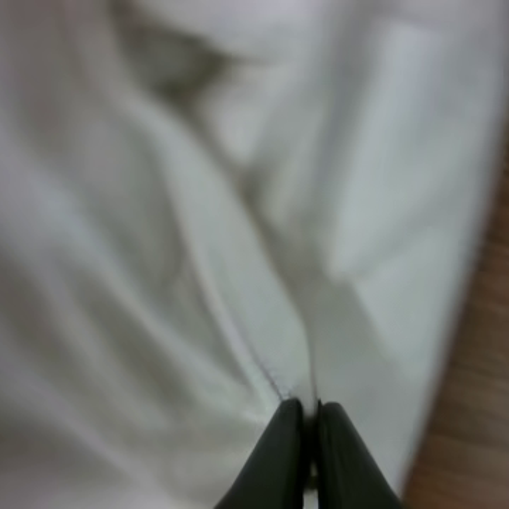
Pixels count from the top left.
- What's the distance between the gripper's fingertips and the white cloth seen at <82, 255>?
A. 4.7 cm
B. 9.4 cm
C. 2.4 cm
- B. 9.4 cm
